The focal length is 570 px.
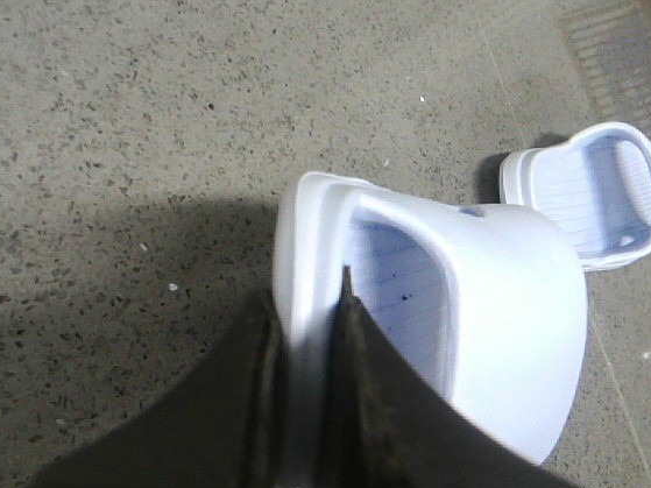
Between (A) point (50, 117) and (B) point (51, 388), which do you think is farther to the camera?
(A) point (50, 117)

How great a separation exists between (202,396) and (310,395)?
0.039 meters

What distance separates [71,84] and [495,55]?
32.7 cm

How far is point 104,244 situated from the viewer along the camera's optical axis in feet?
0.649

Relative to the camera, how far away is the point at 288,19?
29.2 centimetres

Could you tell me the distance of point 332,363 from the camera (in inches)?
4.41

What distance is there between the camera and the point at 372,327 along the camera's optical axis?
106 millimetres

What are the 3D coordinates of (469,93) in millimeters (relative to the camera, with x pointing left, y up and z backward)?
(-99, 103, -389)

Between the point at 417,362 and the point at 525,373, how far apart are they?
0.034 metres

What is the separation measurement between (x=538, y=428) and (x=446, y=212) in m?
0.074

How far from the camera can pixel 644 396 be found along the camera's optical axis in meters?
0.415

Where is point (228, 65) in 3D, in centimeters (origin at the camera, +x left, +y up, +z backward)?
(4.4, 8.2, -25.7)

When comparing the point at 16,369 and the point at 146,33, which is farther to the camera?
the point at 146,33

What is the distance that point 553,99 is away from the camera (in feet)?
1.550

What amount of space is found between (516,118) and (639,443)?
233 mm

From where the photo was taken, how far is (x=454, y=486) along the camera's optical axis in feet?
0.202

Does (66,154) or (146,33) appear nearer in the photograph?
(66,154)

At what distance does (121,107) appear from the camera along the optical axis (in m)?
0.216

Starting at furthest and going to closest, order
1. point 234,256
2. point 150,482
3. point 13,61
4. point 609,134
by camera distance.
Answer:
point 609,134 > point 234,256 > point 13,61 > point 150,482

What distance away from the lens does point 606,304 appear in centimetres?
42.0

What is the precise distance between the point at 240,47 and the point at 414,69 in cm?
13.2

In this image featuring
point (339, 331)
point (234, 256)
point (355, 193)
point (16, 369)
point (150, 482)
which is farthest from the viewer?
point (234, 256)

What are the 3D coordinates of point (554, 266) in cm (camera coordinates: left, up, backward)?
(-7.6, -0.7, -19.5)
